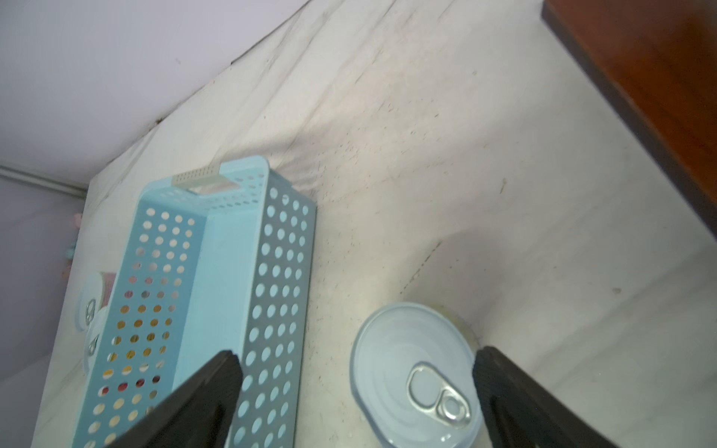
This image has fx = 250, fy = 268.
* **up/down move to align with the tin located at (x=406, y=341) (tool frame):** Down by 38 mm.
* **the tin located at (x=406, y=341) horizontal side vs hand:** Right.
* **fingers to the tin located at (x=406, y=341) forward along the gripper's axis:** 39 mm.
